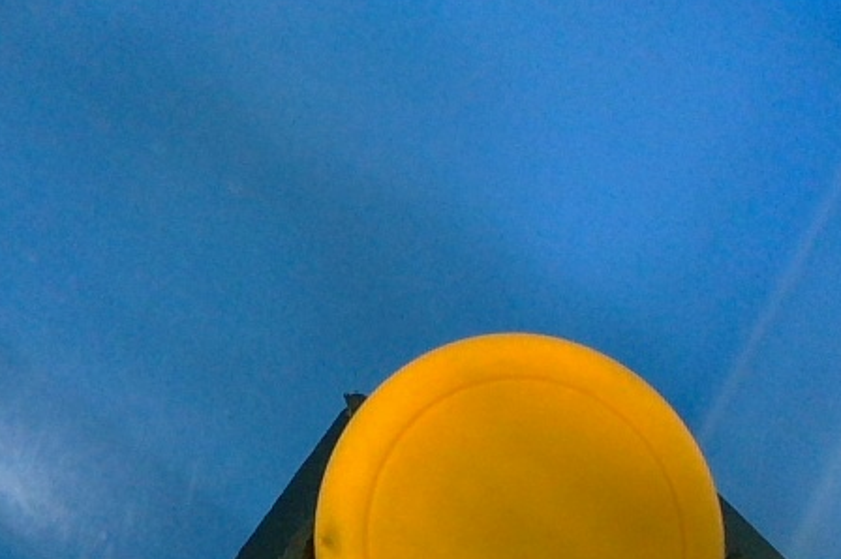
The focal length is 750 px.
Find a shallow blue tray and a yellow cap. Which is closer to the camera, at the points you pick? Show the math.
Shallow blue tray: pixel (196, 128), depth ≈ 15.0 cm
Yellow cap: pixel (522, 535), depth ≈ 6.6 cm
Compare the depths: 6.6 < 15.0
Closer to the camera: yellow cap
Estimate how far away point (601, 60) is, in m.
0.17
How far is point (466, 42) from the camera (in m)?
0.16
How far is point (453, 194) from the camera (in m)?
0.15
